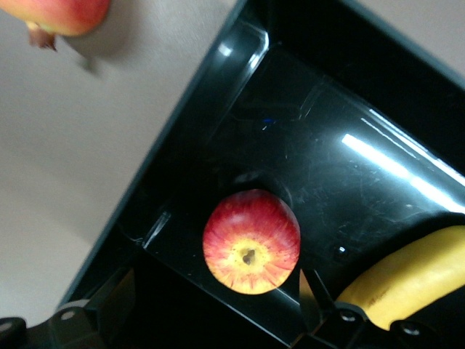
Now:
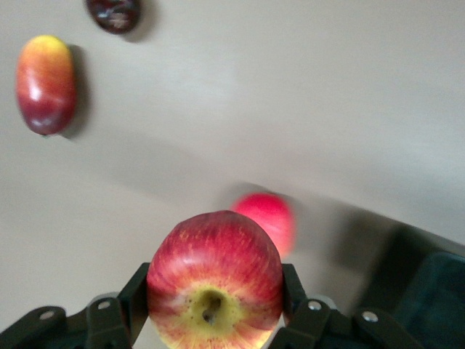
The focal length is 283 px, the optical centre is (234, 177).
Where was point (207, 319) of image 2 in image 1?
moved
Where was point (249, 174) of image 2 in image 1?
out of view
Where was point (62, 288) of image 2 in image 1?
out of view
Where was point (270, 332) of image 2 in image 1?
moved
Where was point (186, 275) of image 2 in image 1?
moved
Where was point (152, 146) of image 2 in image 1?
out of view
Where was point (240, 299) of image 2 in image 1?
moved
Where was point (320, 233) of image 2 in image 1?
[158, 37]
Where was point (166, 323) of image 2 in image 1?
moved
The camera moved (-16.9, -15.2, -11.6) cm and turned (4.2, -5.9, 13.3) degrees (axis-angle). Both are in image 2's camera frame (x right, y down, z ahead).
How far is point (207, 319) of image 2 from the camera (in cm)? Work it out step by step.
In image 1: it moved, so can't triangulate
Depth ≈ 12.6 cm
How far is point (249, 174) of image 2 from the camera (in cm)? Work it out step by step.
In image 1: out of view, so can't triangulate
Depth ≈ 35.6 cm
